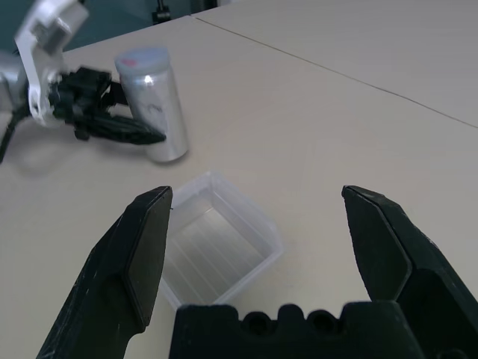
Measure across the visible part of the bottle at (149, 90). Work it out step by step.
True size ~ 13.2 cm
Endpoints: (139, 48), (167, 161)
Apparent size = sqrt((167 - 139)**2 + (161 - 48)**2) = 116 px
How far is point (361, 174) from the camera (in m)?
0.353
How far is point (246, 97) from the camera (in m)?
0.500
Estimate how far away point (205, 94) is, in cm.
51.5
